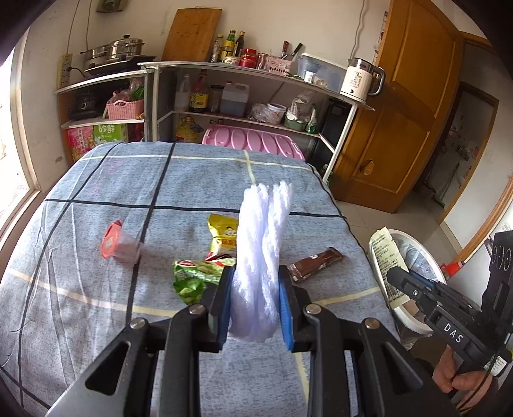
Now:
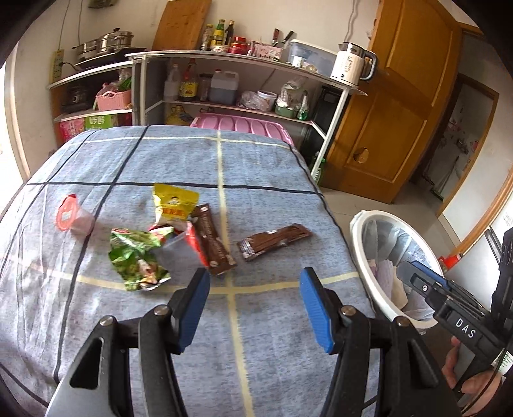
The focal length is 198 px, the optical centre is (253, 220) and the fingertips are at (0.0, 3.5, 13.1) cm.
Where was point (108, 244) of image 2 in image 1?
[165, 273]
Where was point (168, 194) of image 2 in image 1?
[223, 224]
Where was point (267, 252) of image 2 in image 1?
[312, 274]
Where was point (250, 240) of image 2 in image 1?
[298, 265]
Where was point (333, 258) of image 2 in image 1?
[361, 276]
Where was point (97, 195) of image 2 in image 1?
[137, 219]
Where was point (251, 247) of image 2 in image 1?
[299, 271]
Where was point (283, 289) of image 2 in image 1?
[327, 305]
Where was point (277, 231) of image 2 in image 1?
[318, 255]
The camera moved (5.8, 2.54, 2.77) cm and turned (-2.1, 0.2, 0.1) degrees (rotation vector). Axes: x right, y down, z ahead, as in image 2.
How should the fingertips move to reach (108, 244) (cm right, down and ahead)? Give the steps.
Match in image 1: (165, 273)
Lens distortion: too large to triangulate
Depth by eye ≈ 17.4 cm
Right of the camera ≈ -16.0 cm
Down from the camera ≈ 2.6 cm
From the fingertips = (right, down, depth) − fingertips = (-16.0, 2.6, 17.4) − (0.0, 3.5, 13.1) = (-16.0, -0.9, 4.3) cm
Would closing now pinch that exact spot? no
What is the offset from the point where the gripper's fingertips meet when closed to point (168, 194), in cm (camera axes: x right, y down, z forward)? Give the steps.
Match in image 1: (223, 224)
Lens distortion: too large to triangulate
Depth by eye ≈ 20.1 cm
Right of the camera ≈ -9.3 cm
Down from the camera ≈ -2.8 cm
From the fingertips = (right, down, depth) − fingertips = (-9.3, -2.8, 20.1) − (0.0, 3.5, 13.1) = (-9.3, -6.3, 7.0) cm
Would closing now pinch that exact spot? no
